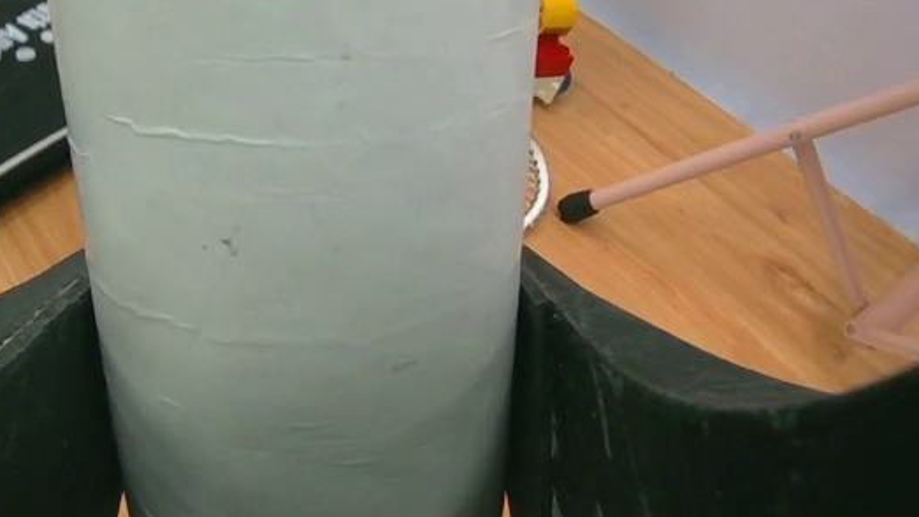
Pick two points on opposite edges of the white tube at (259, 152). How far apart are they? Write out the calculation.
True size ≈ 5.1 cm
Edges: (74, 152), (526, 152)
Apparent size = 526 - 74 = 452 px
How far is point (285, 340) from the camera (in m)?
0.080
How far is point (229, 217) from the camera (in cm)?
7.6
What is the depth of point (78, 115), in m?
0.083
